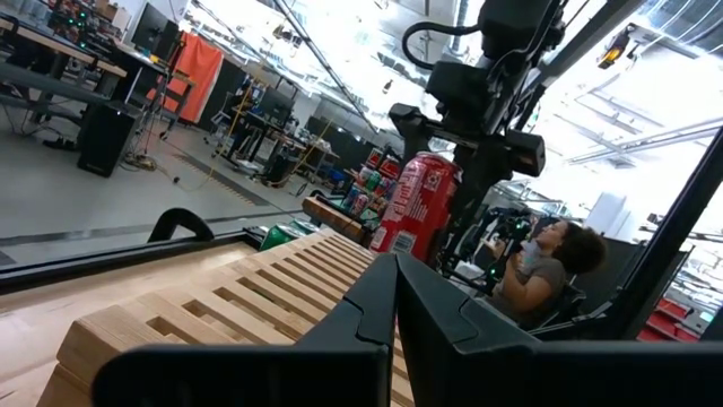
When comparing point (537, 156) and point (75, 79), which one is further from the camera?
point (75, 79)

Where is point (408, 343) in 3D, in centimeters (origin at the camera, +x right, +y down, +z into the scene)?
(1.1, 3.3, 8.7)

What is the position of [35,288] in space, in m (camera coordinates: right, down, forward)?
(-0.334, 0.084, 0.368)

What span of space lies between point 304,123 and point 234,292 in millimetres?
5616

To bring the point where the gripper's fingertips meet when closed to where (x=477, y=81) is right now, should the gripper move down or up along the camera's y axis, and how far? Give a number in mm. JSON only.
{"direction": "up", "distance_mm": 138}

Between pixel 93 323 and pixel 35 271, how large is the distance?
0.331 metres

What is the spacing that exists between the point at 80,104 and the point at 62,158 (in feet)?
2.415

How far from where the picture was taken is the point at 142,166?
374.0cm

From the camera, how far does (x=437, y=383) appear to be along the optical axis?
6.7 cm

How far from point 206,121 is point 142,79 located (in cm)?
193.1

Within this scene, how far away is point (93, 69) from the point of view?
121.03 inches

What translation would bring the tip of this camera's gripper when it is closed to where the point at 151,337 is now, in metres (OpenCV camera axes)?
(-0.095, 0.034, 0.036)

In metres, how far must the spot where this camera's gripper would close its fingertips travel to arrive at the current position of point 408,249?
0.265

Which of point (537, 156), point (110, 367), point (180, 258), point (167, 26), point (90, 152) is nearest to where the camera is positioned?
point (110, 367)

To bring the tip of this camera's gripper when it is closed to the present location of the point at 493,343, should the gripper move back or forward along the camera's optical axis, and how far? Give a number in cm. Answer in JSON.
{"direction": "back", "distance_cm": 5.3}

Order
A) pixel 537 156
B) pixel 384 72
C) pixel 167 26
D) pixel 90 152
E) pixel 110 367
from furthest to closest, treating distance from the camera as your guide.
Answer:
pixel 384 72 > pixel 167 26 > pixel 90 152 > pixel 537 156 > pixel 110 367

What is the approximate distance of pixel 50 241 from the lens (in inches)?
75.10

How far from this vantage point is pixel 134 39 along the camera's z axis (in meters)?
3.789

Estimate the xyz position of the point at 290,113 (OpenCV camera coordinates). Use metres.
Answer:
(-1.093, -1.393, 5.486)

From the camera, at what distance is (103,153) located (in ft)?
9.939

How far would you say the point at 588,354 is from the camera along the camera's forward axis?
0.114 ft

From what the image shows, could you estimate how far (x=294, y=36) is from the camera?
523.1cm

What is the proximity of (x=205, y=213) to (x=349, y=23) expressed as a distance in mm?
3397

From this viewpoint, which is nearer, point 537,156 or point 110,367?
point 110,367

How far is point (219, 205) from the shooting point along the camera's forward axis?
3903 mm

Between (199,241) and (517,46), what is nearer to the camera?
(517,46)
